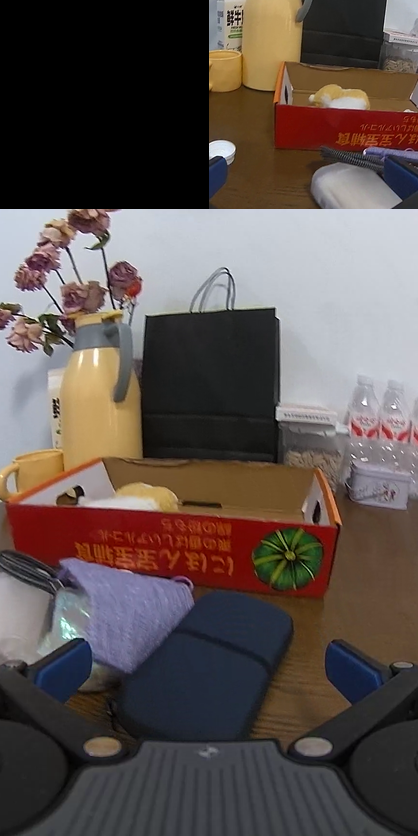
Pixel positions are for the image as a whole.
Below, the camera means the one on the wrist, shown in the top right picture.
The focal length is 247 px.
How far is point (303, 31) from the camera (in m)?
0.645
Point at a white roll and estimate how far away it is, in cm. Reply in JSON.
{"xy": [353, 194], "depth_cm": 21.6}
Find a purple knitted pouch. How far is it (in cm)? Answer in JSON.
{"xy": [416, 156], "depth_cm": 23.9}
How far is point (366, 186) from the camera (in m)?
0.224
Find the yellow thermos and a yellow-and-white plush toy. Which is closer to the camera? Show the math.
Yellow thermos: pixel (275, 26), depth ≈ 49.6 cm
Yellow-and-white plush toy: pixel (340, 96), depth ≈ 40.5 cm
Compare the depths: 40.5 < 49.6
Answer: yellow-and-white plush toy
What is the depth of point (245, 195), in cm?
25.3
